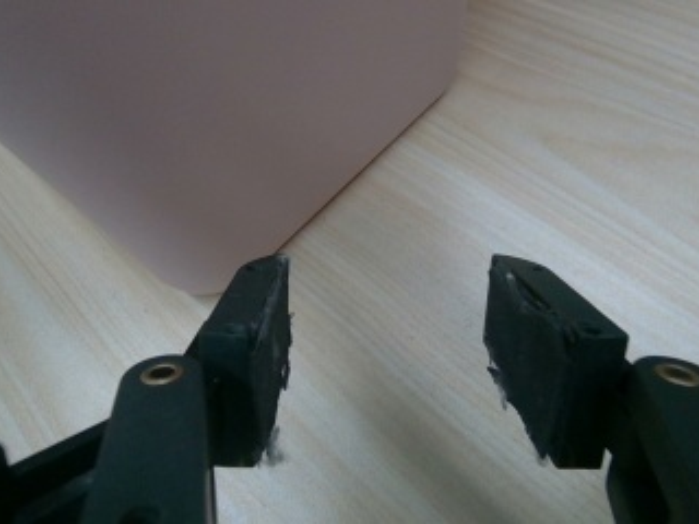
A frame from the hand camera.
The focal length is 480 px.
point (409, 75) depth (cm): 16
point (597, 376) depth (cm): 7
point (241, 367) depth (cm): 7
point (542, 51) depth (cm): 20
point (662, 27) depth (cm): 20
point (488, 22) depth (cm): 21
